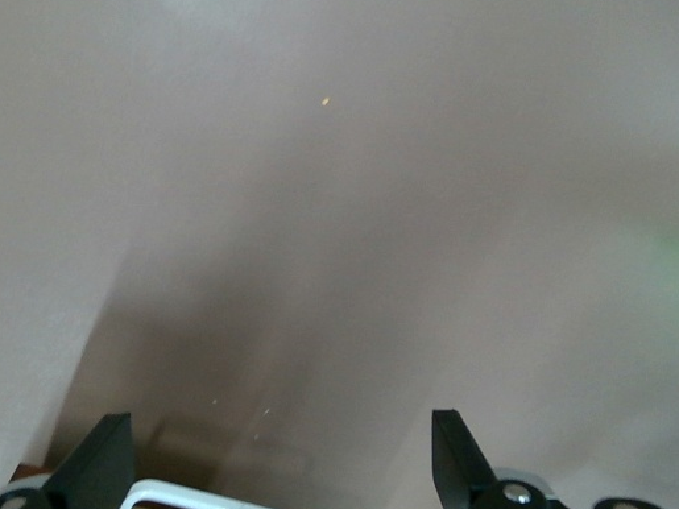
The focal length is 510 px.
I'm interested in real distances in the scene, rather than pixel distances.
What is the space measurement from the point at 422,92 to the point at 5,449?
1.692ft

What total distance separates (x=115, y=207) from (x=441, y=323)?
1.101 feet

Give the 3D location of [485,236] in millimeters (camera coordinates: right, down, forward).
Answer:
(145, -18, 514)

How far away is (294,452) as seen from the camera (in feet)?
1.81

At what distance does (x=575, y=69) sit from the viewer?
0.48 m

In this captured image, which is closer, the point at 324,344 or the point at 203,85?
the point at 203,85

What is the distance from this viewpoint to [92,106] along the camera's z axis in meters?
0.40

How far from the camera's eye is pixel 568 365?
0.59 m

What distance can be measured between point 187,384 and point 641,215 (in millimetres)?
497

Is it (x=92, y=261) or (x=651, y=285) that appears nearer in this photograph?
(x=92, y=261)

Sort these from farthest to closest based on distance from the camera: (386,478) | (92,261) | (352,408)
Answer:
(386,478)
(352,408)
(92,261)

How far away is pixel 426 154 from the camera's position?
18.63 inches

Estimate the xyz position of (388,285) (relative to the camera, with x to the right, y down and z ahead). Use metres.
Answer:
(0.048, 0.030, 0.509)

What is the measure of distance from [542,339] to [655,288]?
14.1 cm

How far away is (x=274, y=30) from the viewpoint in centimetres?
41.0

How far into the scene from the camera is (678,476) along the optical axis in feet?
2.27

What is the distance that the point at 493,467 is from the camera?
2.022 feet

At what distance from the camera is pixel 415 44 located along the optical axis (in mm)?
438

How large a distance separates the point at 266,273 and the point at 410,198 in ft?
0.50

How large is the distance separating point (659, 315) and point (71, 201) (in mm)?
627

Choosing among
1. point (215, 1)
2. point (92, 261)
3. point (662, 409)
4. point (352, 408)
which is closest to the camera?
point (215, 1)

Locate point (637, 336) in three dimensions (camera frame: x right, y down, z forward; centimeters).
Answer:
(34.0, 9.4, 59.9)

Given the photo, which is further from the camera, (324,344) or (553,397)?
(553,397)
